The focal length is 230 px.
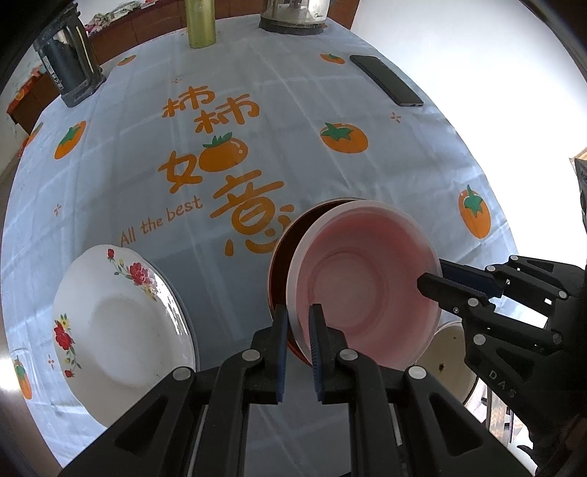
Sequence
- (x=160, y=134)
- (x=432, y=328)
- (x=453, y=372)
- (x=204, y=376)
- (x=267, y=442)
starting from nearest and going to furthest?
(x=204, y=376) < (x=432, y=328) < (x=267, y=442) < (x=453, y=372) < (x=160, y=134)

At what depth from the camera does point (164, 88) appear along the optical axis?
246 mm

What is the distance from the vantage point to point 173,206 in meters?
0.204

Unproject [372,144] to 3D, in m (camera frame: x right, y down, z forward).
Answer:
(0.098, -0.139, 0.254)

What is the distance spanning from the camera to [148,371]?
0.150 m

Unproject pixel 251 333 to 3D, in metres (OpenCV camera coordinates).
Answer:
(-0.039, 0.071, 0.187)

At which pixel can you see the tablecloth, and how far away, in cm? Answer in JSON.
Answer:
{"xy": [256, 109], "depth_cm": 24.6}

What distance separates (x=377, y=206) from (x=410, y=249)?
0.045 metres

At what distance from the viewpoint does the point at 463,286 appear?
0.367 feet

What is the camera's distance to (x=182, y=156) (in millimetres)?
219

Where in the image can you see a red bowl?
[280, 257]

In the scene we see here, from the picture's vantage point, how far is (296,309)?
12.1cm

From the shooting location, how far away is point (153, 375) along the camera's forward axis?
0.490 feet

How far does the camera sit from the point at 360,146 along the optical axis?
0.250 metres

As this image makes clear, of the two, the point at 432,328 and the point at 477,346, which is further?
the point at 432,328

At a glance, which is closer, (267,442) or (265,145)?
(267,442)

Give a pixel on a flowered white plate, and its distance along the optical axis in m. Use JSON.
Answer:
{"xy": [113, 330], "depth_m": 0.152}

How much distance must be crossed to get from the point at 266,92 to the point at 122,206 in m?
0.241

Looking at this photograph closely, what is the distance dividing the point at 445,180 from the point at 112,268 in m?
0.410

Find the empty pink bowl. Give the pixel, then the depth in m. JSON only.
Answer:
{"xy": [363, 278], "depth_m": 0.179}

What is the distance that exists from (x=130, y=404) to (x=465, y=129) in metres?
0.685
